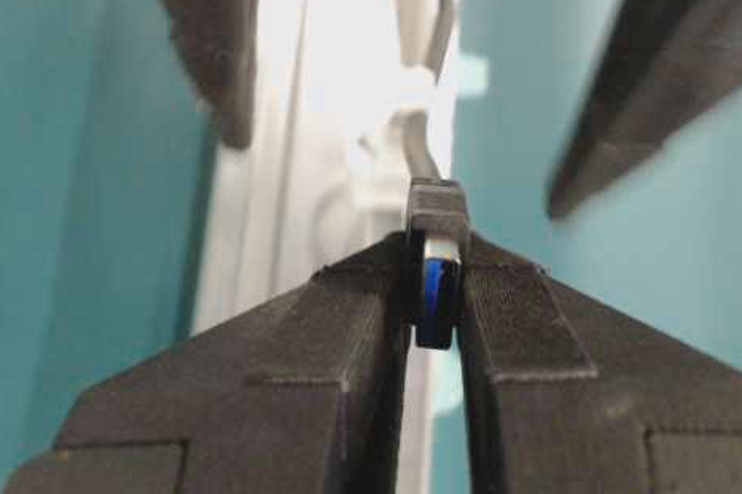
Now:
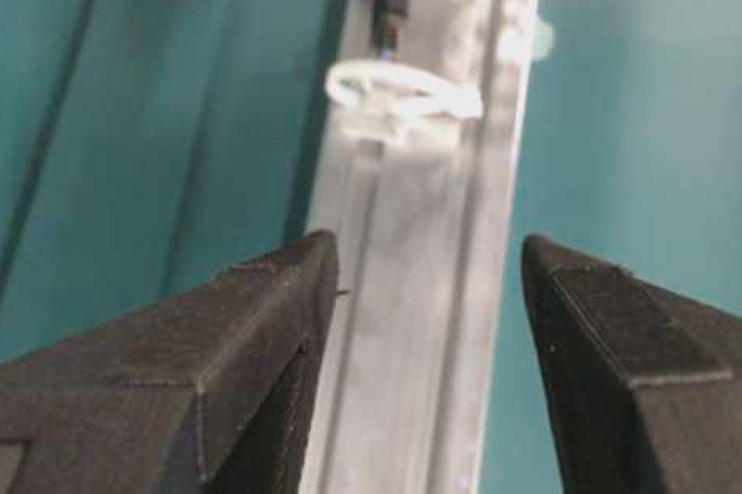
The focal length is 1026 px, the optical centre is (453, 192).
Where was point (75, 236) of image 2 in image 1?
out of view
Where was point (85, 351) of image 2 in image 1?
on the gripper
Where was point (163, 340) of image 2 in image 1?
on the gripper
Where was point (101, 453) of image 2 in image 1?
on the gripper
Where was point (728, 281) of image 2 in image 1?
out of view
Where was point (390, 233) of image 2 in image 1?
out of view
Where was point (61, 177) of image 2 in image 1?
out of view
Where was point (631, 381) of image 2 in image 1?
on the gripper
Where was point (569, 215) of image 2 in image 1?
out of view
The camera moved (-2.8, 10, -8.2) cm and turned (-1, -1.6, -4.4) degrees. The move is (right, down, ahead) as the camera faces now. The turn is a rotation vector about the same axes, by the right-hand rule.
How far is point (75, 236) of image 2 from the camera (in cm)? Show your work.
In image 1: out of view, so can't triangulate
Depth by eye ≈ 31.5 cm
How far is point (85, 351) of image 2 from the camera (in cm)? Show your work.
In image 1: it moves with the camera, so can't triangulate
Depth by eye ≈ 9.3 cm
